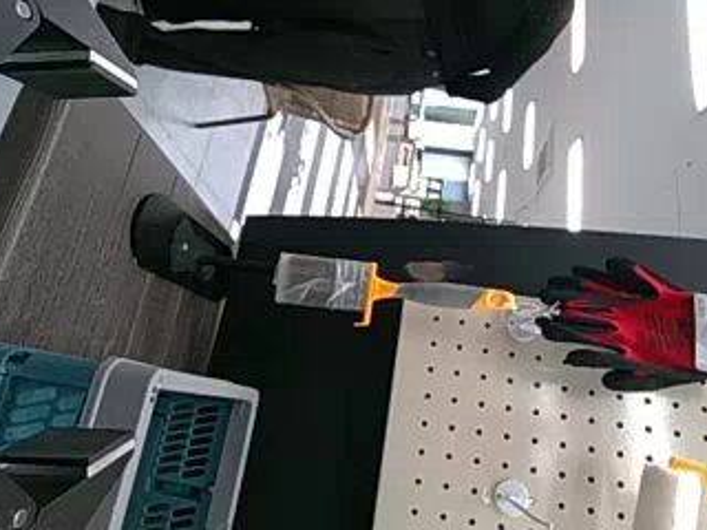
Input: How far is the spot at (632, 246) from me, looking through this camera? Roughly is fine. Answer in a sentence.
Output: I'd estimate 0.6 m.
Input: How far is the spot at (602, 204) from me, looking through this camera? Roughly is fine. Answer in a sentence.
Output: I'd estimate 2.4 m.
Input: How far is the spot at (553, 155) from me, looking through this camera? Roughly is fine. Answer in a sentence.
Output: I'd estimate 2.8 m.
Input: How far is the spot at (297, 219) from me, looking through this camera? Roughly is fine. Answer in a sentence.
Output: I'd estimate 0.7 m.
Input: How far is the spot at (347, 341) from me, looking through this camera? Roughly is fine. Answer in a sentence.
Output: I'd estimate 0.6 m.
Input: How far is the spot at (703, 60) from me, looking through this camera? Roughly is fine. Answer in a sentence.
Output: I'd estimate 2.0 m.
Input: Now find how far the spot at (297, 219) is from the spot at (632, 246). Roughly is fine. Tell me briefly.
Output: 0.5 m
